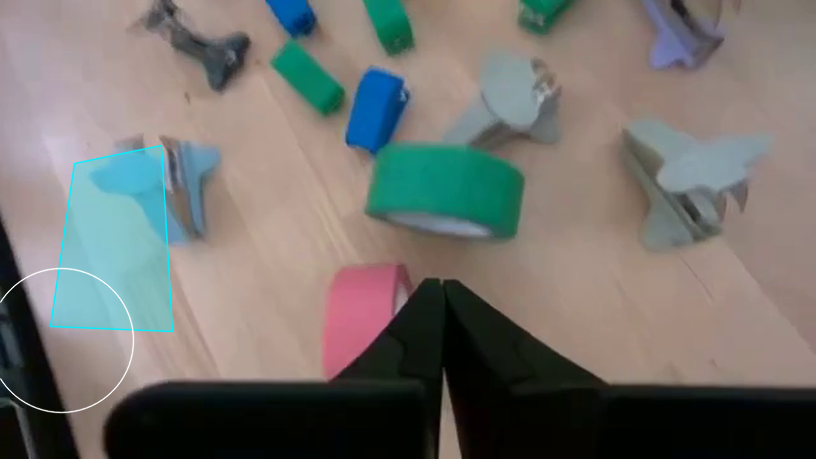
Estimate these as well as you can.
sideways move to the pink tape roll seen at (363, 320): left: 0.025 m
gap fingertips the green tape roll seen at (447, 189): 0.046 m
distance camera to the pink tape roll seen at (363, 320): 0.140 m
